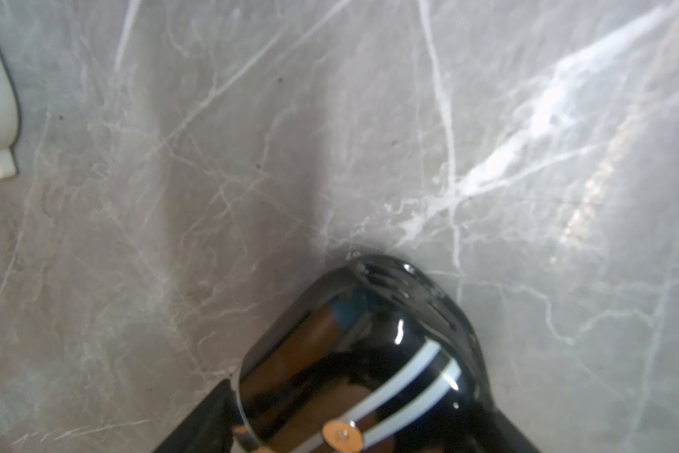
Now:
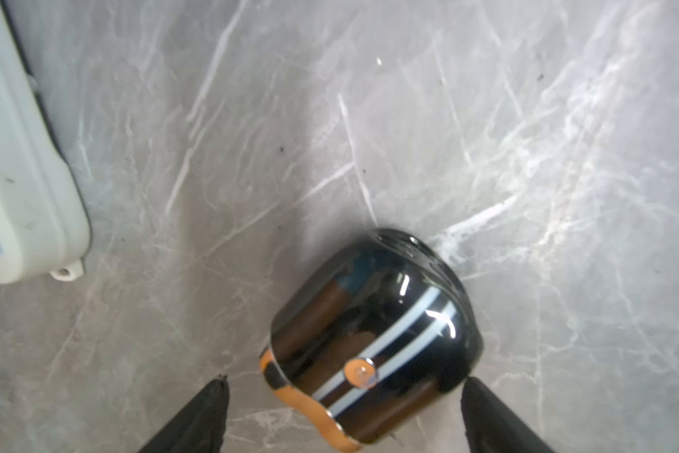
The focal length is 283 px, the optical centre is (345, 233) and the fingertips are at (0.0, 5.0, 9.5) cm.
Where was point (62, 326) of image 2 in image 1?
[1, 250]
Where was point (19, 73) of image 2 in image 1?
out of view
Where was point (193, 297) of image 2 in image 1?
[159, 202]
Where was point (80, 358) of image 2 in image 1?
[27, 292]
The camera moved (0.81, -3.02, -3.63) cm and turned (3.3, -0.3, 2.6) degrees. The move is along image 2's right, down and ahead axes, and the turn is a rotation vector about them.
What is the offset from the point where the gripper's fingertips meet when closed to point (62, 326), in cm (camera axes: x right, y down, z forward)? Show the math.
Same point in image 1: (1, 250)
Lens distortion: small
Corrected for the turn = (1, 250) rotated by (-3.3, 0.3, -2.6) degrees = (4, 282)
Shift in x = 4 - 62 = -58 px
Pixels from centre = 4 - 345 = -341 px
Depth = (focal length * move right - pixels from centre * move ahead) / shift = (283 * 0.81 - (-341) * (-3.63)) / (-58) = (229.23 - 1237.83) / (-58) = -1008.6 / (-58) = 17.4 cm
Right of the camera: about -17.4 cm
Down from the camera: about 5.4 cm
From the fingertips = (right, down, depth) - fingertips = (-17.4, 5.4, 17.4) - (0.0, 5.0, 9.5) = (-17.4, 0.4, 7.9) cm
Between the fingers? no
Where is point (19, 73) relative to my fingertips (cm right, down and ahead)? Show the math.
Same point in image 1: out of view, so can't triangulate
Depth: about 11.3 cm
Right of the camera: about -13.1 cm
Down from the camera: about -6.0 cm
From the fingertips = (right, down, depth) - fingertips = (-13.1, -6.0, 11.3) - (0.0, 5.0, 9.5) = (-13.1, -11.0, 1.8) cm
Between the fingers? no
